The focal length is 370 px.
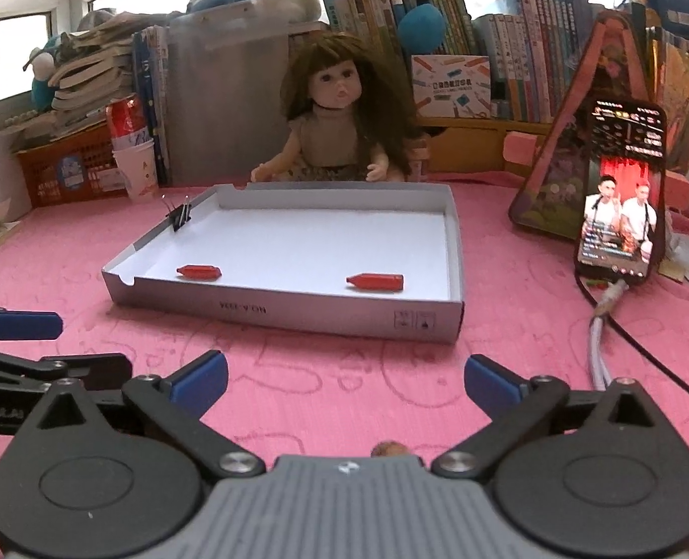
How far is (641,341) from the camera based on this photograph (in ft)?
0.710

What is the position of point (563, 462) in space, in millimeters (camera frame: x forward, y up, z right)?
(51, -32, 37)

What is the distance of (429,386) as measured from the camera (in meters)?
0.215

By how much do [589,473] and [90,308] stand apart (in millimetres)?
377

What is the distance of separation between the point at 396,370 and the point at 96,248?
1.341 ft

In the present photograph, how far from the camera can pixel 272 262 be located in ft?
1.142

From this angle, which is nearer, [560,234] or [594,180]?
[594,180]

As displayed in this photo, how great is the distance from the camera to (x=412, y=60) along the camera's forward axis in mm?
465

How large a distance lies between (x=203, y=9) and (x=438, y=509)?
0.702 metres

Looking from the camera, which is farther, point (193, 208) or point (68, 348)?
point (193, 208)

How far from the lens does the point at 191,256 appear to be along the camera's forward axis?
1.198ft

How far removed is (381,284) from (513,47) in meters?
0.425

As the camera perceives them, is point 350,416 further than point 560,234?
No

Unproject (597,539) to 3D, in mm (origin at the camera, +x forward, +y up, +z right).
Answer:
(33, -36, 34)

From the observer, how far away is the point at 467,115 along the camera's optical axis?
493 millimetres

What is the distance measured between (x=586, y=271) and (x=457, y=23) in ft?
1.404

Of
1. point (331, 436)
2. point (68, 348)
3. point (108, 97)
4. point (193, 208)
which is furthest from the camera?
point (108, 97)

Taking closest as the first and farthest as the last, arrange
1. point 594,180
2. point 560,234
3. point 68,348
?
point 68,348, point 594,180, point 560,234

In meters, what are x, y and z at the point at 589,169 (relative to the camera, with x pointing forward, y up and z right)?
(0.274, 0.097, 0.219)

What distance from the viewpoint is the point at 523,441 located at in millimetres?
64

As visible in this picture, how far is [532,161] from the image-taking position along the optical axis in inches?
14.57

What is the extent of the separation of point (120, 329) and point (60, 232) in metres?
0.367

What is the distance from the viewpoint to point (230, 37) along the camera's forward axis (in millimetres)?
490
